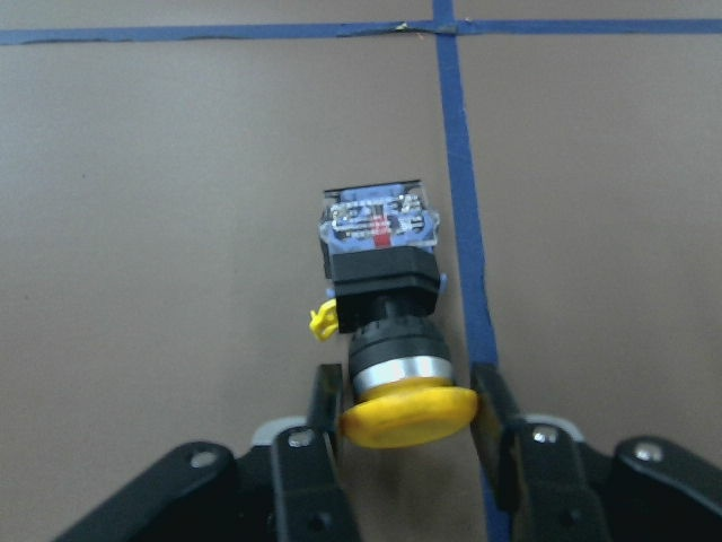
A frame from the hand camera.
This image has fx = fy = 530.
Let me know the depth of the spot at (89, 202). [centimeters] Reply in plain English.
The spot at (89, 202) sits about 20 cm away.
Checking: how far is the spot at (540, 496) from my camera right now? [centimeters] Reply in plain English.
9 cm or so.
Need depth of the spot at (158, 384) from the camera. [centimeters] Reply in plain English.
That's 17 cm.
